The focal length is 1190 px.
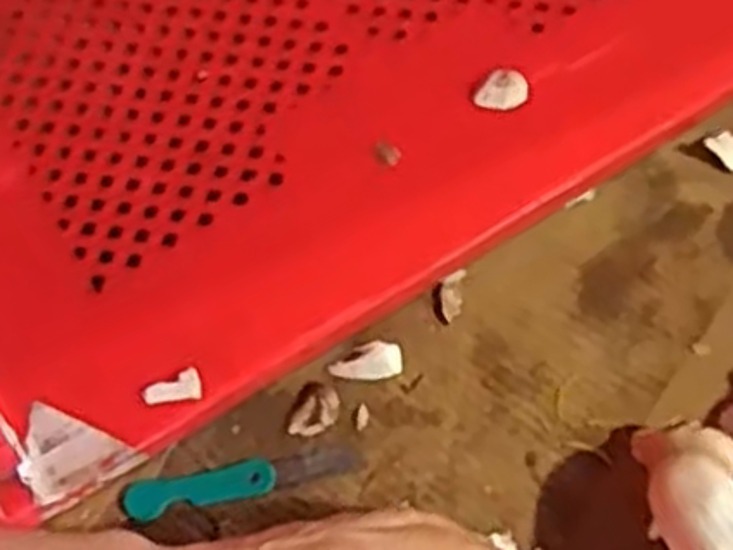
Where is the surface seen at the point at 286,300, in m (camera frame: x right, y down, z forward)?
(-0.040, 0.012, 0.586)

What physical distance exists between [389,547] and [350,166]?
0.223 m

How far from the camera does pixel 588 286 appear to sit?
23.66 inches

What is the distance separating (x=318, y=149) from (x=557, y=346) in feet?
0.533

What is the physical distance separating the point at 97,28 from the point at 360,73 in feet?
0.508

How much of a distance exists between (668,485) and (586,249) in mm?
151

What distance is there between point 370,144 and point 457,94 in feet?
0.177

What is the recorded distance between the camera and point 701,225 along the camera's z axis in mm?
617

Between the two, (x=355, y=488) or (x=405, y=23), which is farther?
(x=405, y=23)

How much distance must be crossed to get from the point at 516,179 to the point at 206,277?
16.5 cm

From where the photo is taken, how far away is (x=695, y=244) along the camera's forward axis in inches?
24.07

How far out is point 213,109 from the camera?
64.6cm

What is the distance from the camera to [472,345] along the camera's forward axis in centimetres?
58.9

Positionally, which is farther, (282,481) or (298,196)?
(298,196)

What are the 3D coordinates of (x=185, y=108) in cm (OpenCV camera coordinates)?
(-9.8, -9.0, 64.7)

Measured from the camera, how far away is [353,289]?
0.586m

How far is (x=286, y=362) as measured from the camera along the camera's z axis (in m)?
0.573

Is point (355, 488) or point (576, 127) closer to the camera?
point (355, 488)

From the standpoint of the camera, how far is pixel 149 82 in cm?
65.9

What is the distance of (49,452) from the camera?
0.550 m

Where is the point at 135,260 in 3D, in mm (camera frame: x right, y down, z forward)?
(-117, -7, 604)
